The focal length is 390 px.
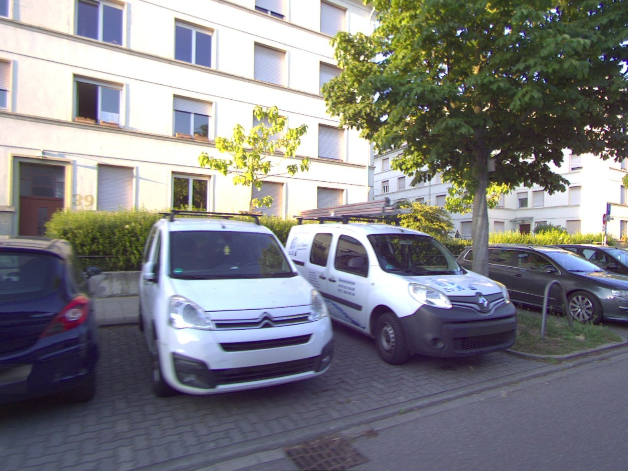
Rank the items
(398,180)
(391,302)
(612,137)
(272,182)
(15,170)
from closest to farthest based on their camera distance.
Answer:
(391,302), (612,137), (15,170), (272,182), (398,180)

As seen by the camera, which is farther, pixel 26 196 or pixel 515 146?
pixel 26 196

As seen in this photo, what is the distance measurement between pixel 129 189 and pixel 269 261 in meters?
12.7

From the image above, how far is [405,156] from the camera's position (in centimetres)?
903

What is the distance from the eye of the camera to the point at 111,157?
1491cm

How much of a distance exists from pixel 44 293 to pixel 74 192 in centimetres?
1296

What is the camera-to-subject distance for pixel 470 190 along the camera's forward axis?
7512 mm

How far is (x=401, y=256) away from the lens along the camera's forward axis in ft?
22.6

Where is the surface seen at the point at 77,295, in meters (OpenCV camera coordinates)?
(-2.16, 0.53, 3.62)

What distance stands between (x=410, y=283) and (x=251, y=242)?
7.94 feet

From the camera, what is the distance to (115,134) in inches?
588

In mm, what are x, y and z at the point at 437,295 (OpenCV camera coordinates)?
(1488, 690, 4583)

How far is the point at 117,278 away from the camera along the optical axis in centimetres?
868

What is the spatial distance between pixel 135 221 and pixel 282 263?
18.7 feet

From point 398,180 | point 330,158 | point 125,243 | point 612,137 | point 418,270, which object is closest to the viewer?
point 418,270

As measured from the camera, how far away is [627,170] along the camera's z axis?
29939 millimetres

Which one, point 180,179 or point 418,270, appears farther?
point 180,179

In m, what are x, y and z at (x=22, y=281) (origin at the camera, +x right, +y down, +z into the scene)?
(-2.59, 0.39, 3.53)

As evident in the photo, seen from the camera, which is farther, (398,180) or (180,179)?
(398,180)

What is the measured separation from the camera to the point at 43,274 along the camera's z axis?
4.11 metres

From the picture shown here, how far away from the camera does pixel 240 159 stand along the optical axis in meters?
14.7

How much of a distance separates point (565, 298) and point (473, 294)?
14.4 feet

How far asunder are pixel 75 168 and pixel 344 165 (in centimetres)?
1169
